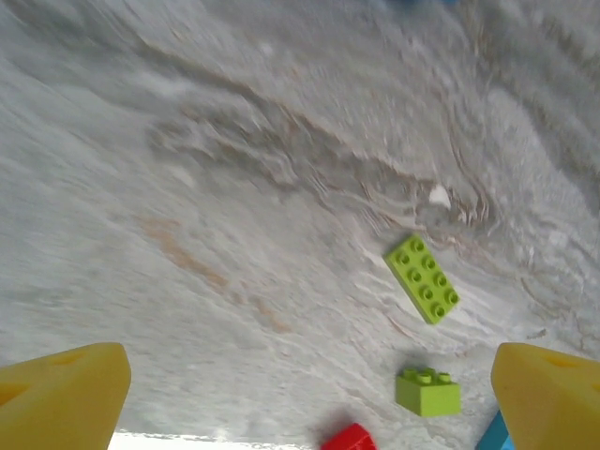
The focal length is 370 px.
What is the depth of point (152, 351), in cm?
22.2
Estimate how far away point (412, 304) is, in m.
0.281
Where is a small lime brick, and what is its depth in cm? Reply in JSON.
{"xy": [427, 391], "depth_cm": 24.1}
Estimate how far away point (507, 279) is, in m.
0.313
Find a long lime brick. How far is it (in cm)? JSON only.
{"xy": [423, 278], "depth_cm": 27.6}
